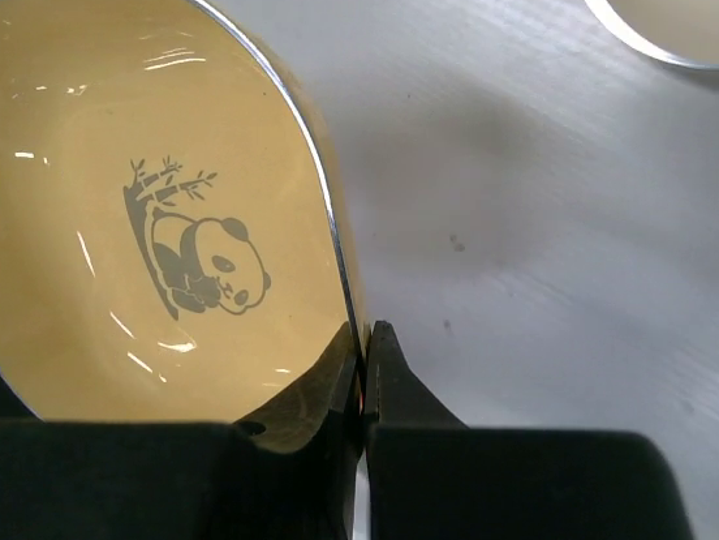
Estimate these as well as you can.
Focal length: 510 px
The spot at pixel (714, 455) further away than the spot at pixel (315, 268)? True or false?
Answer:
true
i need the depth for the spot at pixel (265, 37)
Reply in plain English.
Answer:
About 249 mm.
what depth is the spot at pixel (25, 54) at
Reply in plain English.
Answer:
Somewhere near 152 mm.
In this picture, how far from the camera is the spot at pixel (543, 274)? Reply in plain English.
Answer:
211 mm, roughly.
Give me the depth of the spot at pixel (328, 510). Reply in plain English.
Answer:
61 mm.
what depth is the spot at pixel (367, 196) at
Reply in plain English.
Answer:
That's 244 mm.
